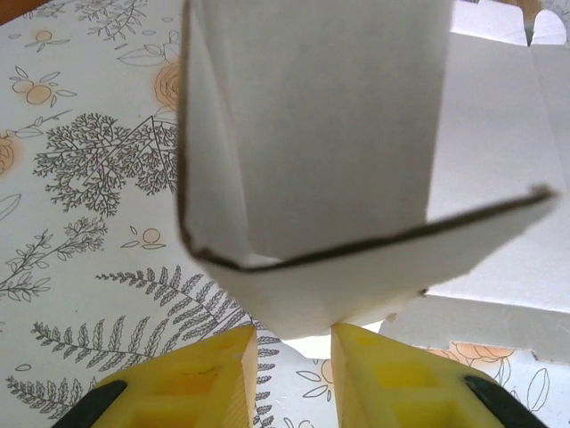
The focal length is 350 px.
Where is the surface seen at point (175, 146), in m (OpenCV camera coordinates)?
(-0.058, -0.035, 0.179)

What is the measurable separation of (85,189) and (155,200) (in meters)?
0.033

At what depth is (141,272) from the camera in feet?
0.499

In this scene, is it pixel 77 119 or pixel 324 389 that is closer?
pixel 324 389

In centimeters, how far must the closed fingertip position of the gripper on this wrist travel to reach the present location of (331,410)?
6.7

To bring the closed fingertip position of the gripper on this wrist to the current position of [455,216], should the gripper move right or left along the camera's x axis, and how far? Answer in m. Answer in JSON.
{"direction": "right", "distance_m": 0.083}

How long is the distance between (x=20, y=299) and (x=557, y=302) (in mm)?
247

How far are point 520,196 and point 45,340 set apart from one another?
232 millimetres

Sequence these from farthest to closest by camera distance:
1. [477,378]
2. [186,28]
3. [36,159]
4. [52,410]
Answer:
[186,28] > [36,159] > [52,410] > [477,378]

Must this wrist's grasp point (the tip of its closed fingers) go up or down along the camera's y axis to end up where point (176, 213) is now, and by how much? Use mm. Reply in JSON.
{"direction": "up", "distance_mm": 35}

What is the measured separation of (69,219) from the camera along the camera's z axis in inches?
6.18

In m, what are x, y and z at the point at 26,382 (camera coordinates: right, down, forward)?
(-0.099, 0.064, 0.131)

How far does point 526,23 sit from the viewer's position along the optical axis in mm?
232

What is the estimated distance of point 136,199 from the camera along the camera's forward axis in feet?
0.541

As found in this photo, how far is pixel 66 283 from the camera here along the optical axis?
0.479 feet

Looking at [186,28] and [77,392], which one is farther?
[186,28]

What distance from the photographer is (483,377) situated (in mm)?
63

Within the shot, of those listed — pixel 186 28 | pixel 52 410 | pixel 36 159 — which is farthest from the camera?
pixel 186 28

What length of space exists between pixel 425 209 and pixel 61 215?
0.171 m

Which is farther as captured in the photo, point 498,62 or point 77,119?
point 498,62

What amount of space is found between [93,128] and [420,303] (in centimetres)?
18.4

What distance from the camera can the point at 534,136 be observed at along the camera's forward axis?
0.198 metres

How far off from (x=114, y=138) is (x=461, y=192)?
181mm

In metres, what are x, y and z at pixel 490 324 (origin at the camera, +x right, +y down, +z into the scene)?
(0.095, 0.051, 0.162)

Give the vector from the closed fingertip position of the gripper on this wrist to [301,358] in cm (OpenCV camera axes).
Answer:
(0.4, 2.6, 5.3)

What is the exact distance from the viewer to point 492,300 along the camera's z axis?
166 mm

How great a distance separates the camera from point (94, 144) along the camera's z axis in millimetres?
174
